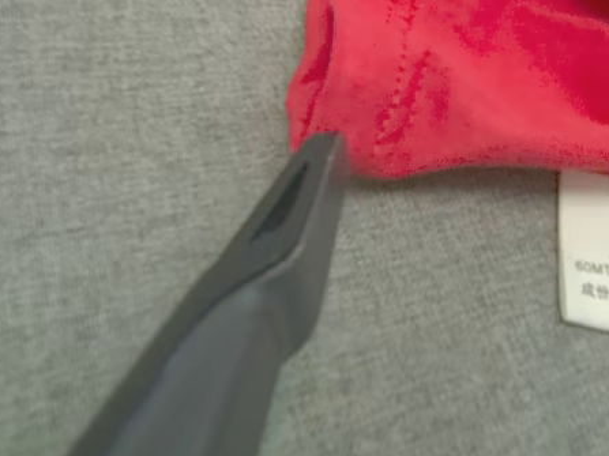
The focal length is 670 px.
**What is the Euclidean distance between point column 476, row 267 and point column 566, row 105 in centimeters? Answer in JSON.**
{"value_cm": 4.1}

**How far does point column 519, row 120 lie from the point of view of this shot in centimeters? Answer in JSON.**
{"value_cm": 12.0}

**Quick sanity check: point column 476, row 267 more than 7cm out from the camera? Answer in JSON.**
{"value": true}

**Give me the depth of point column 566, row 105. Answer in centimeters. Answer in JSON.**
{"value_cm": 13.1}

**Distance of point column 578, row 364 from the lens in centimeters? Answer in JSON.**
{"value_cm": 11.6}

